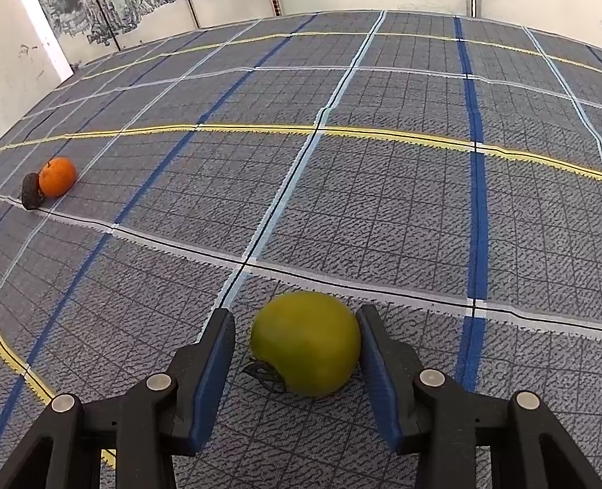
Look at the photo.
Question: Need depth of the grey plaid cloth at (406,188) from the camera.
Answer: 0.171 m.

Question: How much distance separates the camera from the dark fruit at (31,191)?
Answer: 0.228 m.

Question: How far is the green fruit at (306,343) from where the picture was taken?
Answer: 0.100 m.

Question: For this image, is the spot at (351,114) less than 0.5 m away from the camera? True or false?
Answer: True.

